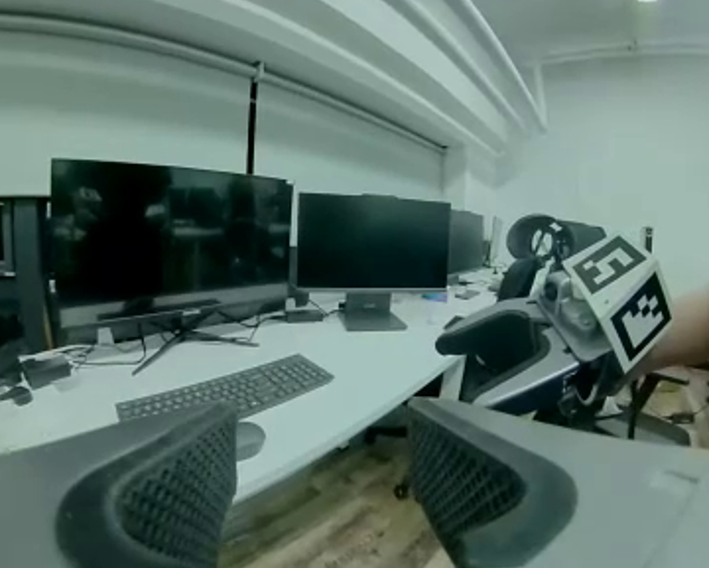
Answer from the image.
**Question:** Please give distance of the keyboard at (225, 391) from point (168, 442).
**Answer:** 0.541 m

**Question:** what is distance of the mouse at (245, 438) to the camera
**Answer:** 0.411 m

**Question:** depth of the keyboard at (225, 391)
**Answer:** 0.534 m

**Question:** the depth at point (487, 198)?
**Answer:** 2.707 m

**Question:** ok so point (369, 219) and point (333, 442), which one is further away from the camera in this shot
**Answer:** point (369, 219)

**Question:** Could you estimate how far point (168, 442) is from the camera?
**Answer:** 0.062 m

**Question:** how far away is point (130, 85) from the camera in this shot
**Answer:** 0.751 m

**Question:** Is point (422, 137) nearer to the camera than point (294, 215), or the other way round?
**Answer:** point (294, 215)

